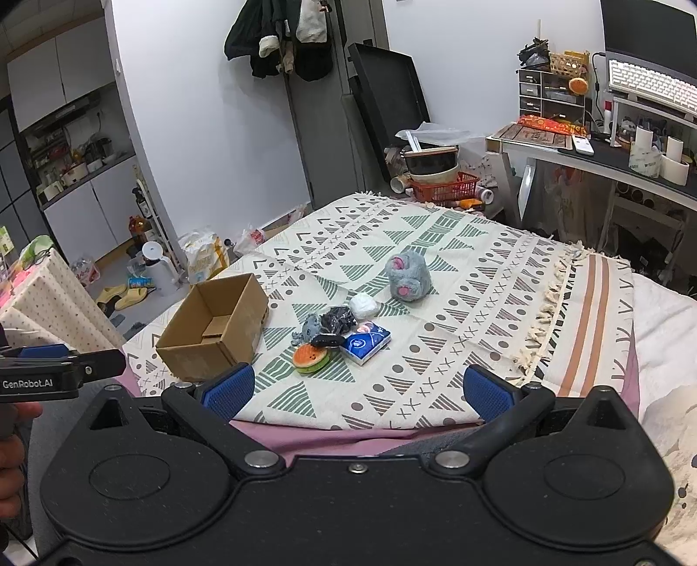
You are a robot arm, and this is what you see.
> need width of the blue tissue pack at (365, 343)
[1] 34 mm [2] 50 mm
[2] 50 mm
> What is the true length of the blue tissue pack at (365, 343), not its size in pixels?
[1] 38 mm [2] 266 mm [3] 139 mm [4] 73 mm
[4] 73 mm
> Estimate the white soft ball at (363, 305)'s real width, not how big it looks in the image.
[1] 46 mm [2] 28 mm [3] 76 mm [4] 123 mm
[1] 46 mm
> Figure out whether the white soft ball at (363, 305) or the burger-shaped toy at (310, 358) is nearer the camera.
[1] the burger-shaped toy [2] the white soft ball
[1] the burger-shaped toy
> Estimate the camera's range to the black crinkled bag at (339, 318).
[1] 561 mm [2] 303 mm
[1] 561 mm
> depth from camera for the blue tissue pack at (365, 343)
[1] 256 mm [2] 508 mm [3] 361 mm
[2] 508 mm
